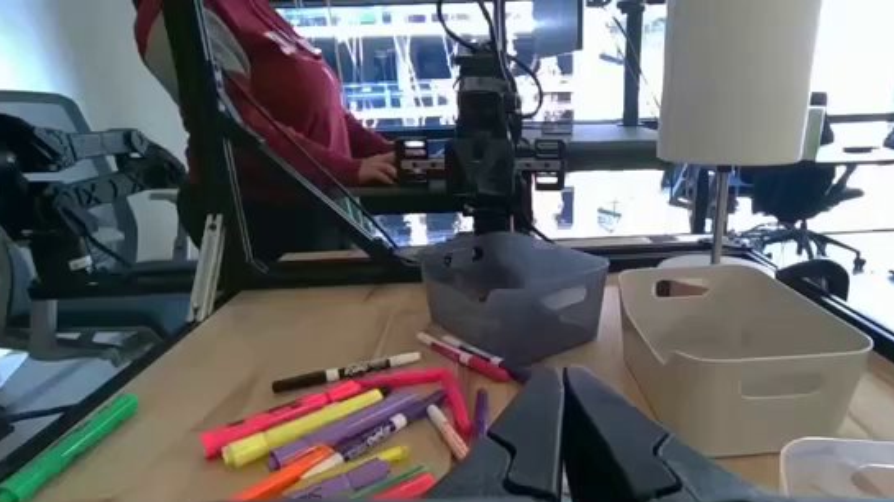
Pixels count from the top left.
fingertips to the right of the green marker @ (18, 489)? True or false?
true
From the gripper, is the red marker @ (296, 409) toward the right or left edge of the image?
left
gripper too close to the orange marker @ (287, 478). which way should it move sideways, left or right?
right
